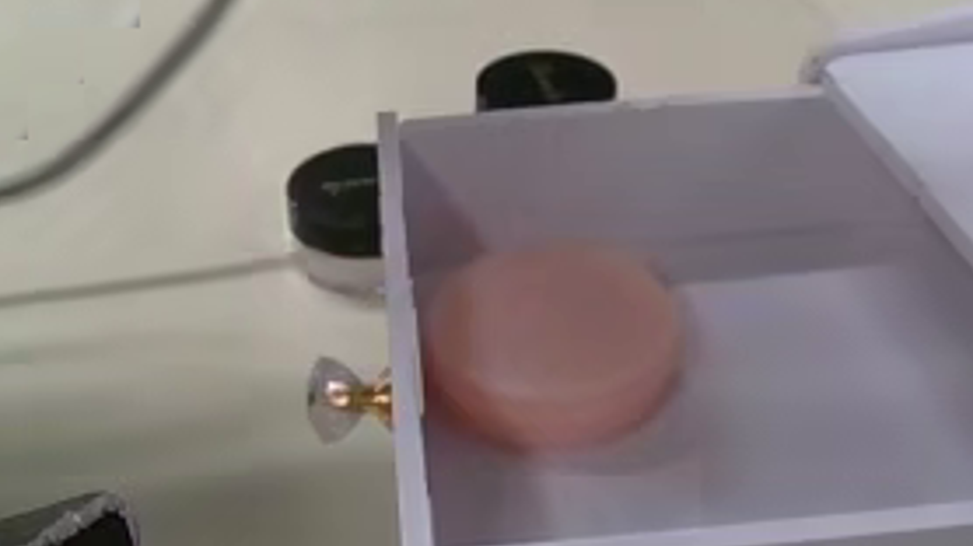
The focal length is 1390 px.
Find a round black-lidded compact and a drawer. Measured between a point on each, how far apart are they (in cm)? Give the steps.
Round black-lidded compact: pixel (341, 183), depth ≈ 45.3 cm
Drawer: pixel (813, 540), depth ≈ 21.2 cm
Difference in the image plane ≈ 13.4 cm
Depth difference = 45.3 - 21.2 = 24.1 cm
Straight-line distance = √(difference in the image plane² + depth difference²) = √(13.4² + 24.1²) = 27.6 cm
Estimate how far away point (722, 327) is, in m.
0.32
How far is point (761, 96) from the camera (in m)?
0.32
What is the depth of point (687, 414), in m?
0.29
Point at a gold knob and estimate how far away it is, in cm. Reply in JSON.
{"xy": [341, 400], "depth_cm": 27.3}
